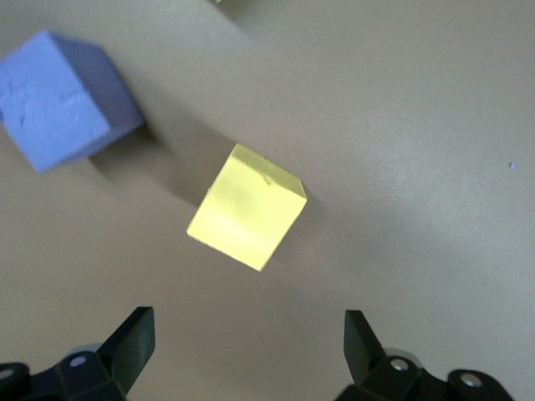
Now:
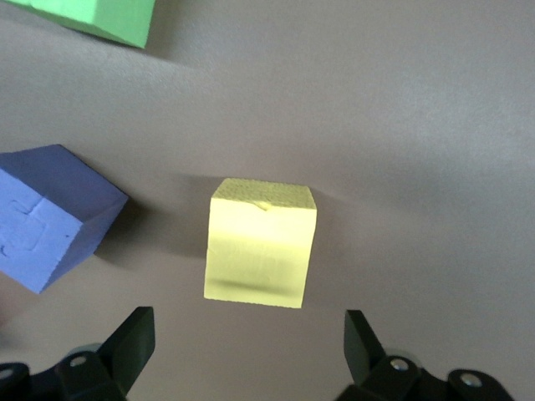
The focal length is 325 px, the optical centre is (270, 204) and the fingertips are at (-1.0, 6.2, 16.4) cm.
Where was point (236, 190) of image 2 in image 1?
[248, 157]
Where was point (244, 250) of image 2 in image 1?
[237, 207]
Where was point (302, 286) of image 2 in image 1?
[269, 253]
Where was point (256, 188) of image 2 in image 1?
[262, 162]
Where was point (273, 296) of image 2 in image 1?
[244, 252]
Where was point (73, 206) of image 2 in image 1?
[106, 111]
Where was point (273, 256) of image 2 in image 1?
[258, 221]
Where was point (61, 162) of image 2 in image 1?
[99, 65]
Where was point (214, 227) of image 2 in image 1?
[221, 180]
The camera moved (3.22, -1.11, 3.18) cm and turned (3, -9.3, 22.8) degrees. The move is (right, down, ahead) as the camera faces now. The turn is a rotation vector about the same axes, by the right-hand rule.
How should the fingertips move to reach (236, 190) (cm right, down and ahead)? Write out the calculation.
Same point in image 1: (248, 157)
Lens distortion: small
Corrected for the turn = (248, 157) rotated by (-3, 9.3, -22.8) degrees = (286, 176)
Parallax in x = 286 - 236 = 50 px
Pixels from centre = 286 - 270 = 16 px
Depth = (focal length × move right - pixels from centre × move ahead) / parallax = (325 × 3.22 - 16 × 3.18) / 50 = (1046.5 - 50.88) / 50 = 995.62 / 50 = 19.9 cm
Right of the camera = (x - centre x) × depth / focal length = (236 - 270) × 19.9 / 325 = -2.1 cm
Down from the camera = (y - centre y) × depth / focal length = (190 - 204) × 19.9 / 325 = -0.9 cm
Offset = (right, down, depth) - fingertips = (-2.1, -0.9, 19.9) - (-1.0, 6.2, 16.4) = (-1.1, -7.1, 3.5) cm
Would closing now pinch that exact spot? no
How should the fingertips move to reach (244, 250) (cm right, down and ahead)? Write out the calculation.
Same point in image 1: (237, 207)
Lens distortion: small
Corrected for the turn = (237, 207) rotated by (-3, 9.3, -22.8) degrees = (296, 226)
Parallax in x = 296 - 244 = 52 px
Pixels from centre = 296 - 270 = 26 px
Depth = (focal length × move right - pixels from centre × move ahead) / parallax = (325 × 3.22 - 26 × 3.18) / 52 = (1046.5 - 82.68) / 52 = 963.82 / 52 = 18.5 cm
Right of the camera = (x - centre x) × depth / focal length = (244 - 270) × 18.5 / 325 = -1.5 cm
Down from the camera = (y - centre y) × depth / focal length = (250 - 204) × 18.5 / 325 = 2.6 cm
Offset = (right, down, depth) - fingertips = (-1.5, 2.6, 18.5) - (-1.0, 6.2, 16.4) = (-0.5, -3.6, 2.1) cm
Would closing now pinch that exact spot? no
